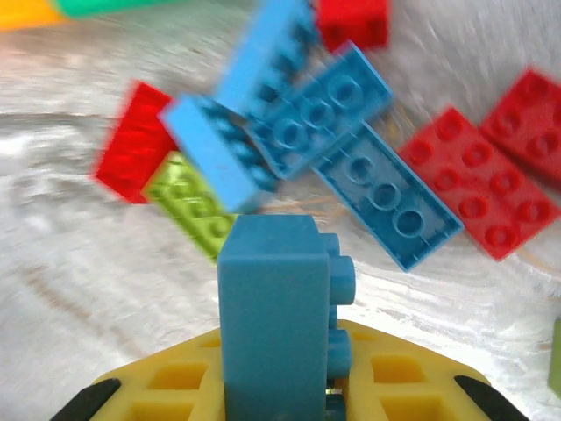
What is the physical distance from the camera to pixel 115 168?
0.20 metres

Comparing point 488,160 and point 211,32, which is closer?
point 488,160

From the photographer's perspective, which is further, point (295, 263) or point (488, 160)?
point (488, 160)

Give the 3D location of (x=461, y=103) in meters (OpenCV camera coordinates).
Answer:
(0.087, -0.052, 0.164)

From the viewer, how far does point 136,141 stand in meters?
0.19

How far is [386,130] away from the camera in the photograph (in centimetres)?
17.3

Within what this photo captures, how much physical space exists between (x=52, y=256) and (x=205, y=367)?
222mm

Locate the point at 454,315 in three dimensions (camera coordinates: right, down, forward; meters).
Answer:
(0.083, 0.050, 0.164)

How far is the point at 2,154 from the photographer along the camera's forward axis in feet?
0.83

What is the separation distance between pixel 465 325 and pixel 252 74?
0.515 ft

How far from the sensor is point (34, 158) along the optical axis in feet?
0.80

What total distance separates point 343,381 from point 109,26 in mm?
256

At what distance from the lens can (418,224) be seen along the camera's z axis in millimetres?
149

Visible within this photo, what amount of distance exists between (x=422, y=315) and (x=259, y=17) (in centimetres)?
16.4

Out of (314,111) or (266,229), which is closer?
(266,229)

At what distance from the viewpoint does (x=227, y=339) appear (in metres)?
0.06

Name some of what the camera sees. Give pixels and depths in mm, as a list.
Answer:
- small blue studded plastic brick [276, 307]: 58 mm

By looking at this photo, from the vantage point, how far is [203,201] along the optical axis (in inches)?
7.50
